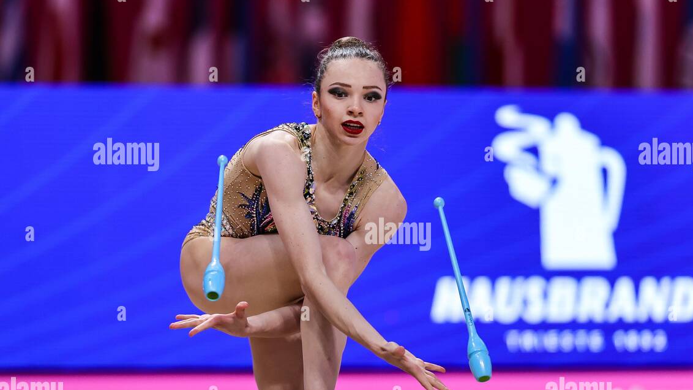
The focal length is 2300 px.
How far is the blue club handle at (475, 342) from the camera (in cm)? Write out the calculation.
Endpoints: (441, 197), (481, 382)
Actual size ≈ 39.4 cm
Size in the image = √((481 - 441)² + (382 - 197)²) = 189 px
Distance from the camera = focal length × actual size / size in the image = 2300 × 39.4 / 189 = 479.5 cm
